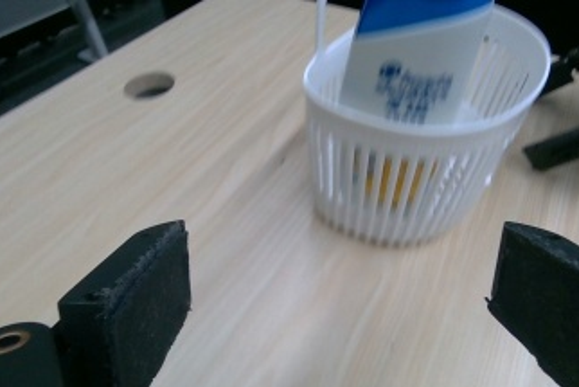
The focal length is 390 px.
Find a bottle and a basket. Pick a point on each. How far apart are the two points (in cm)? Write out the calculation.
Bottle: pixel (418, 40), depth ~ 18.8 cm
Basket: pixel (401, 175), depth ~ 21.0 cm
Offset across the image ~ 6.3 cm
Depth offset = 21.0 - 18.8 = 2.2 cm
Distance = sqrt(offset across the image**2 + depth offset**2) = sqrt(6.3**2 + 2.2**2) = 6.7 cm
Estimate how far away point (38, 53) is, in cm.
170.9
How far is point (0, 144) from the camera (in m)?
0.328
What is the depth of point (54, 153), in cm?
32.0
